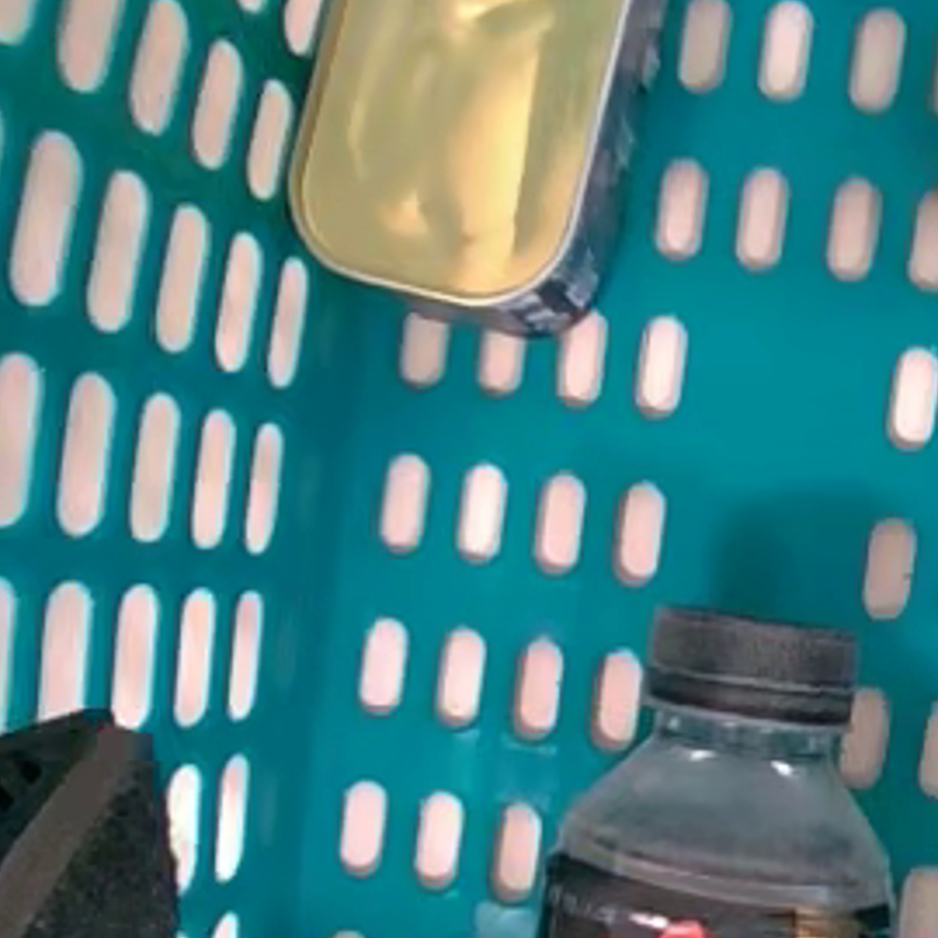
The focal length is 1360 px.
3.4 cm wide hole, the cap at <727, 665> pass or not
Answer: Yes.
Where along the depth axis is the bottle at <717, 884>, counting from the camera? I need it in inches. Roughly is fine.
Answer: 9 in.
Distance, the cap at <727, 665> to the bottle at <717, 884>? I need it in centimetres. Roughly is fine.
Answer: 4 cm.
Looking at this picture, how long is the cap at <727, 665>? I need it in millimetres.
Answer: 39 mm.
